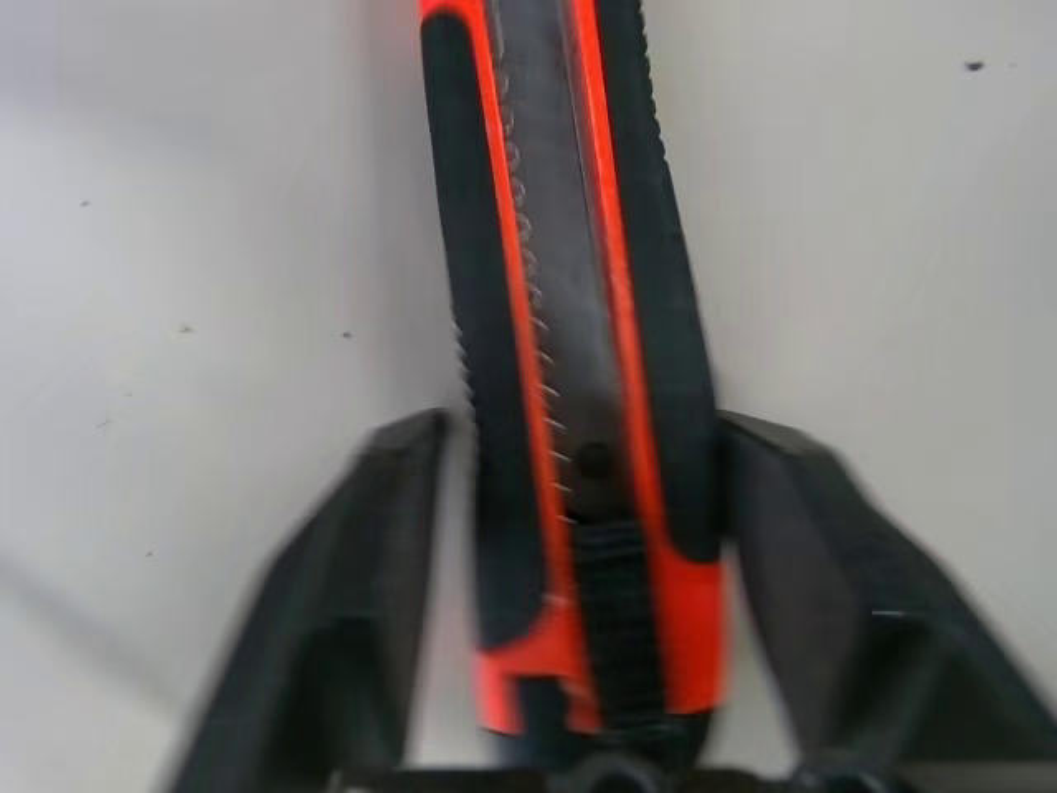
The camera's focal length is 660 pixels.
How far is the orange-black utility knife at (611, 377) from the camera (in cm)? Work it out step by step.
True span ~ 3.2 cm
Edge pixels: (472, 390), (707, 369)
Span in the image = sqrt((707 - 472)**2 + (390 - 369)**2) = 236 px
Distance from the camera = focal length * true span / span in the image = 660 * 3.2 / 236 = 8.9 cm
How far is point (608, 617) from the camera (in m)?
0.087
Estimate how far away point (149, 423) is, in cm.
9.9
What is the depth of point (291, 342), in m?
0.097
